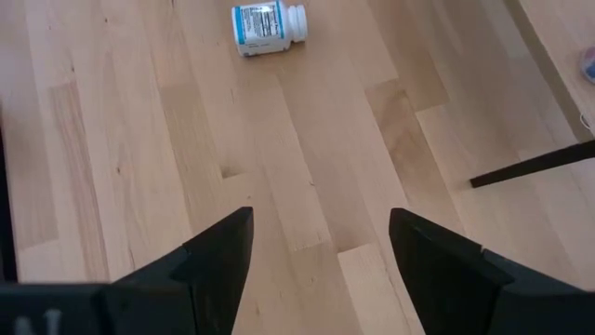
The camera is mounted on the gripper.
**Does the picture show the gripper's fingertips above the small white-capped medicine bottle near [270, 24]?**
no

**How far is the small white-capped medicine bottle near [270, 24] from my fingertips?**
294 mm

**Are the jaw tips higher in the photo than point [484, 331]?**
yes

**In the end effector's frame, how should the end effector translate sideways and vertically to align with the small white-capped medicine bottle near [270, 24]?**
left: 39 mm, then up: 86 mm

